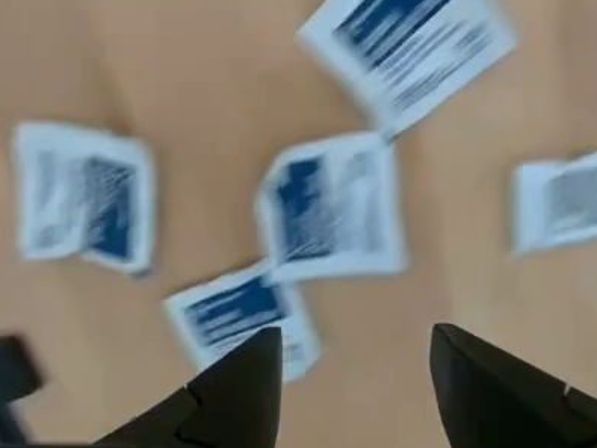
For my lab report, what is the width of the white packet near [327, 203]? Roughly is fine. 5cm
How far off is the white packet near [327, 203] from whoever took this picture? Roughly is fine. 17cm
